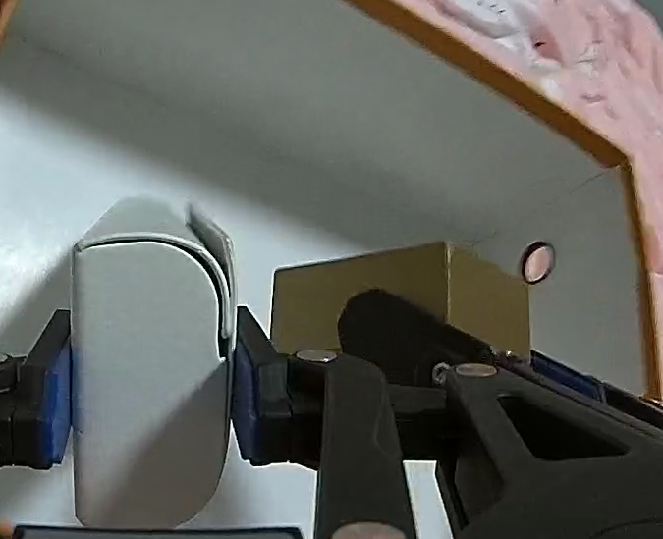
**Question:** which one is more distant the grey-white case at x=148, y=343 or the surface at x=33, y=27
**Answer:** The surface at x=33, y=27.

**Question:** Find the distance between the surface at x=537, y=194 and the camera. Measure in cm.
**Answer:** Around 38.2cm.

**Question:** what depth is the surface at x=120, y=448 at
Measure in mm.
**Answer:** Around 126mm.

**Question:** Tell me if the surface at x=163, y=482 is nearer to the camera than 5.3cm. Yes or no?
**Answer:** No.

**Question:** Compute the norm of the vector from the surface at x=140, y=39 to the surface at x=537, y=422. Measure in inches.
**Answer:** Around 10.0in.

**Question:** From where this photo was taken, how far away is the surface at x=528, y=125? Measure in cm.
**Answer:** Around 33.2cm.

